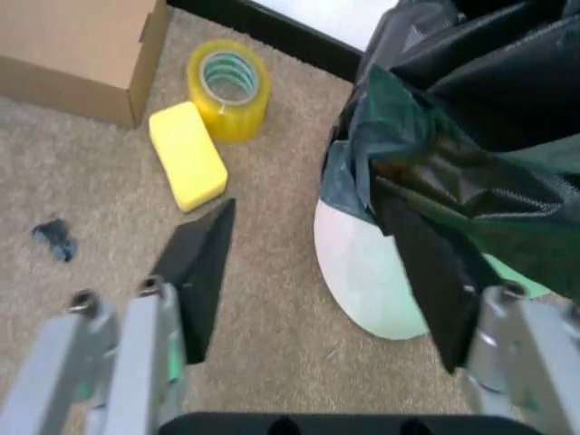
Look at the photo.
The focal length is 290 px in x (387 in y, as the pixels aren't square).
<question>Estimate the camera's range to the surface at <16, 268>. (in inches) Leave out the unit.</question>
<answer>12.4</answer>
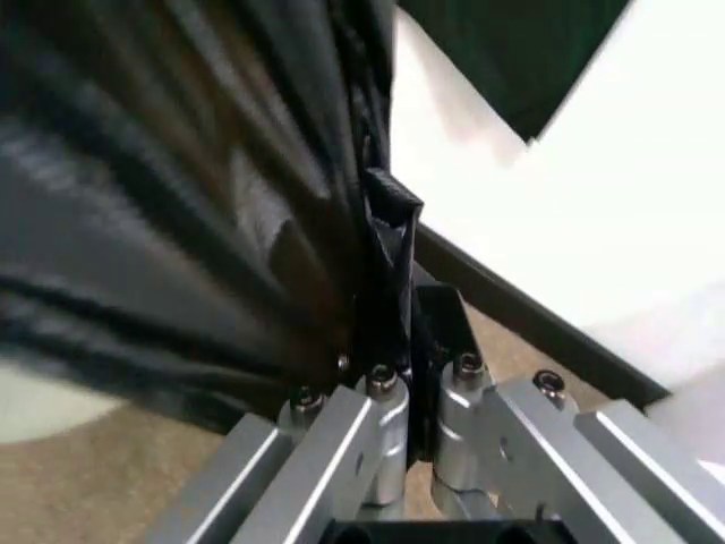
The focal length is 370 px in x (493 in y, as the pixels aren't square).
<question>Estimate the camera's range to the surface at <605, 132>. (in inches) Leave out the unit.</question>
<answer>11.9</answer>
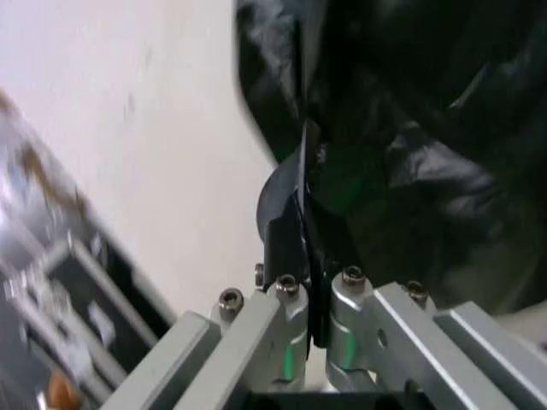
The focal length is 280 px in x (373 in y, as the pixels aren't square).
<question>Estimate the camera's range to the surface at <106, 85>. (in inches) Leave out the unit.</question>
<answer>19.9</answer>
